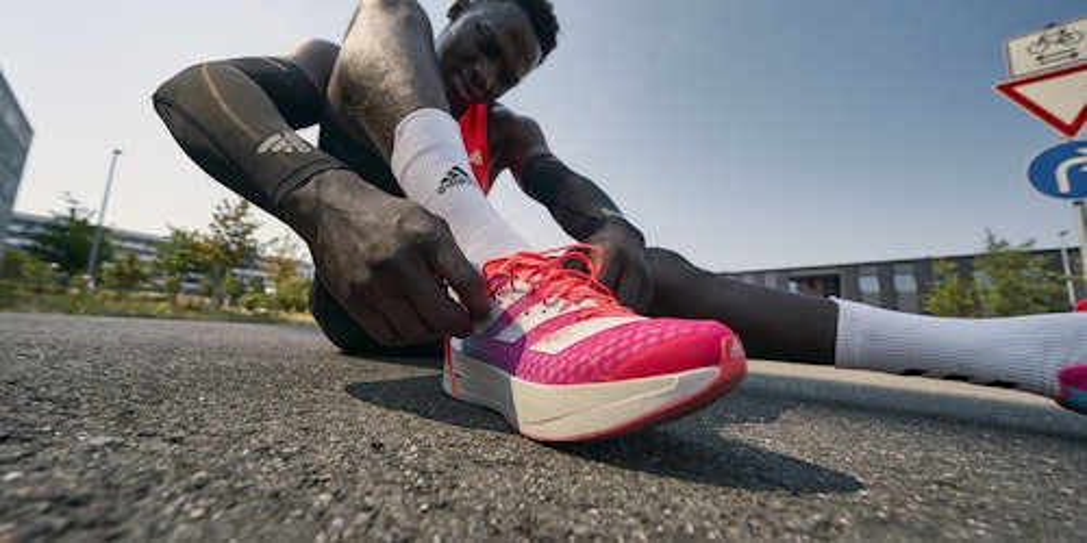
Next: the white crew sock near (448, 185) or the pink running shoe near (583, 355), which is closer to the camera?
The pink running shoe, by the look of it.
